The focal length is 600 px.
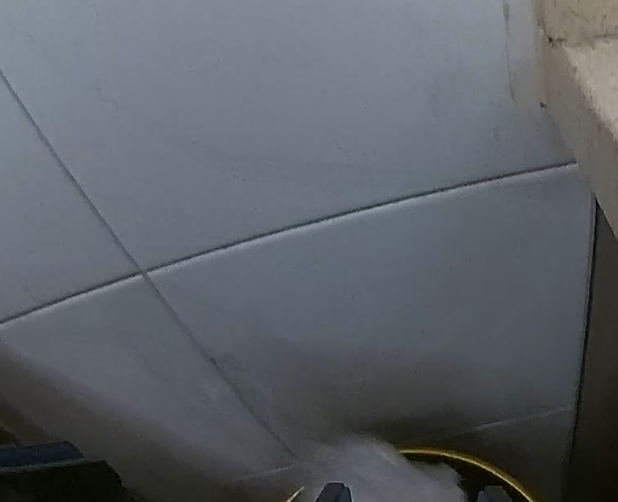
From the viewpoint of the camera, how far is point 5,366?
354mm

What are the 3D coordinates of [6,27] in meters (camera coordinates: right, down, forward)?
(-0.119, -0.090, 0.204)

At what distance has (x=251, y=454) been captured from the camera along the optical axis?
45.7 centimetres

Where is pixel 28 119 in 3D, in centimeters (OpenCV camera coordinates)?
(-12.0, -6.0, 23.6)

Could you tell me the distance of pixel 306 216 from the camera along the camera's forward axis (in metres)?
0.286

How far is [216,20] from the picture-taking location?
21.3cm

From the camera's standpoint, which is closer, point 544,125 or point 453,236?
point 544,125

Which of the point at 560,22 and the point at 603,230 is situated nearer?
the point at 560,22

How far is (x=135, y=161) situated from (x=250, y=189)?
53 mm

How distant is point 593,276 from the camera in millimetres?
309

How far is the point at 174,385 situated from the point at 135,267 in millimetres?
109

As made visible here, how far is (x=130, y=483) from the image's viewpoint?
486 mm

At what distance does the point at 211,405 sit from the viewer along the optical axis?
400 millimetres

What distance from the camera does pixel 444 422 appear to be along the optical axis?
432mm

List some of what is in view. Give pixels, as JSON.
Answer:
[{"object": "bin", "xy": [504, 479]}]

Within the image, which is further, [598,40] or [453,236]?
[453,236]

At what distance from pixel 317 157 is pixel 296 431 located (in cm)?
24.3

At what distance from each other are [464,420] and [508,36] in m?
0.304
